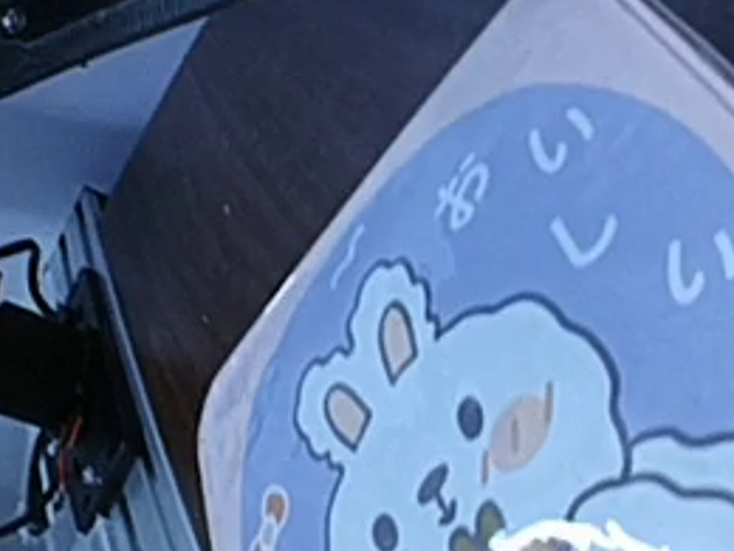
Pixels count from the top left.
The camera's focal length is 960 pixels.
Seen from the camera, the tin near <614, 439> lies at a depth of 0.15 metres.
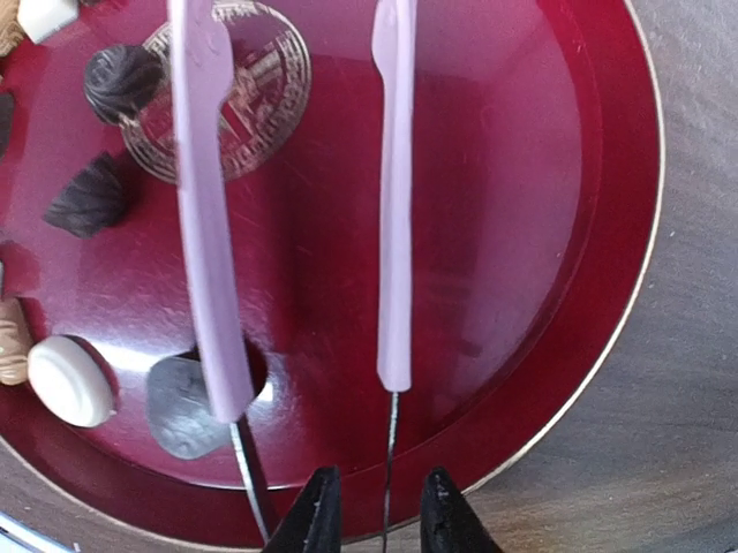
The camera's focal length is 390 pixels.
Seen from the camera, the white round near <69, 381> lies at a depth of 0.10 metres.
